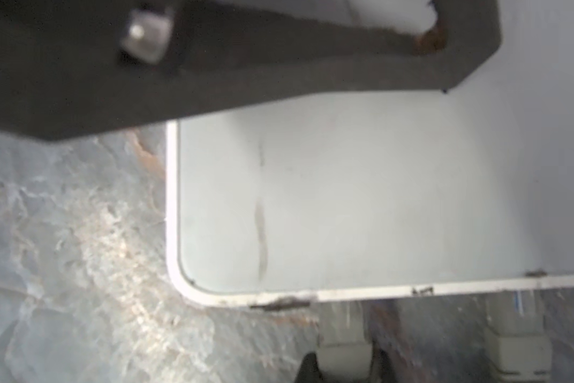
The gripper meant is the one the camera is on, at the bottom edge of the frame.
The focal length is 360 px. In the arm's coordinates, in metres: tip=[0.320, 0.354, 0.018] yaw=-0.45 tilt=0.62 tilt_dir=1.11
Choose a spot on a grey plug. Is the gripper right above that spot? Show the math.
Grey plug: pixel (342, 339)
Spot straight below the gripper: (336, 365)
Error right in the image ~ 0.001 m
Error up in the image ~ 0.011 m
Image right, in the arm's axes = (cos(yaw), sin(yaw)) = (cos(-0.45), sin(-0.45)) = (0.900, -0.435)
Image up, in the arm's axes = (-sin(yaw), cos(yaw)) = (0.435, 0.900)
Move = error right * image right + error up * image up = 0.001 * (0.900, -0.435) + 0.011 * (0.435, 0.900) = (0.006, 0.009) m
Goal = tip + move = (0.320, 0.354) + (0.006, 0.009) = (0.326, 0.363) m
Distance to move = sqrt(0.006**2 + 0.009**2) = 0.011 m
Lined up (within 0.02 m)? 0.011 < 0.02, so yes
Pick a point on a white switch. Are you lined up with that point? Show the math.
White switch: pixel (395, 191)
Spot straight below the gripper: (336, 365)
Error right in the image ~ 0.013 m
Error up in the image ~ 0.043 m
Image right, in the arm's axes = (cos(yaw), sin(yaw)) = (cos(-0.45), sin(-0.45)) = (0.900, -0.435)
Image up, in the arm's axes = (-sin(yaw), cos(yaw)) = (0.435, 0.900)
Move = error right * image right + error up * image up = 0.013 * (0.900, -0.435) + 0.043 * (0.435, 0.900) = (0.030, 0.033) m
Goal = tip + move = (0.320, 0.354) + (0.030, 0.033) = (0.350, 0.387) m
Distance to move = sqrt(0.030**2 + 0.033**2) = 0.045 m
Lined up (within 0.02 m)? 0.045 >= 0.02, so no
